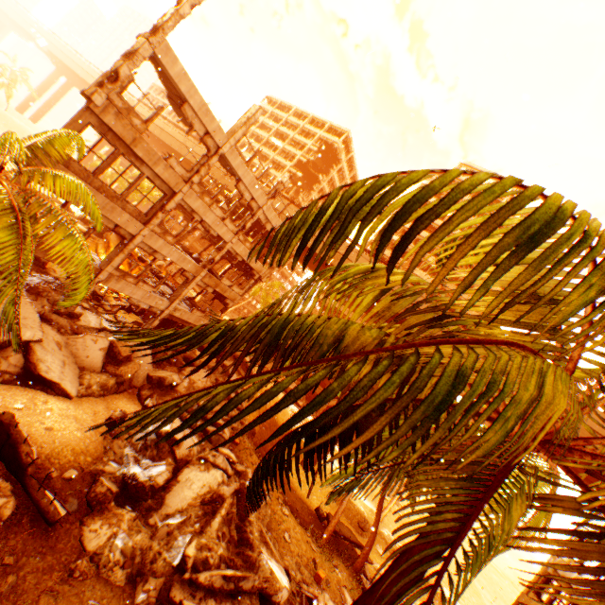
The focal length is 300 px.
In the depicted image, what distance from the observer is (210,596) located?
927 centimetres

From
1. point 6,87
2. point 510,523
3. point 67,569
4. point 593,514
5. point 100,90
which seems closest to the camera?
point 510,523

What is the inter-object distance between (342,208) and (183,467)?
14.1m

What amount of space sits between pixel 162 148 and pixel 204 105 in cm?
5509

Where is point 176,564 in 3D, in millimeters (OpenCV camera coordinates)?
(-3927, 8164, 9414)

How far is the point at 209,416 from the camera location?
1741 cm

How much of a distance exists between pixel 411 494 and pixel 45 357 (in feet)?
48.5

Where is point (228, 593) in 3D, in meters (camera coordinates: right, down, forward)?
(-2.39, 9.35, 9.73)

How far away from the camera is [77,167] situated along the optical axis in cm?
1201

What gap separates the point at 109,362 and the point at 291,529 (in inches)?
504

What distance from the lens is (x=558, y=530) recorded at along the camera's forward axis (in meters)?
2.34

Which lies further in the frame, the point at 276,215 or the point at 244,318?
the point at 276,215

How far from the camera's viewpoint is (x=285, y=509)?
16.8 m

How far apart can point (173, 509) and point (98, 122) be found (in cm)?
1490

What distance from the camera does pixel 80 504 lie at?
9.78m

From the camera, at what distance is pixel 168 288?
22547 millimetres

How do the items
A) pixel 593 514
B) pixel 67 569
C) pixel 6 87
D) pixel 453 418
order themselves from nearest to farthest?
pixel 453 418 < pixel 593 514 < pixel 67 569 < pixel 6 87

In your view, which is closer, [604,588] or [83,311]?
[604,588]

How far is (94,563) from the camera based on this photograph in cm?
862

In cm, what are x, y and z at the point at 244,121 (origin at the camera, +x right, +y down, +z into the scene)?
(-301, -938, 1567)

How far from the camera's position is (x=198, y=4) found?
450 inches

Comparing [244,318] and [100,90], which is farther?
[100,90]

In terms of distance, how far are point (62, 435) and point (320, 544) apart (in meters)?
15.6
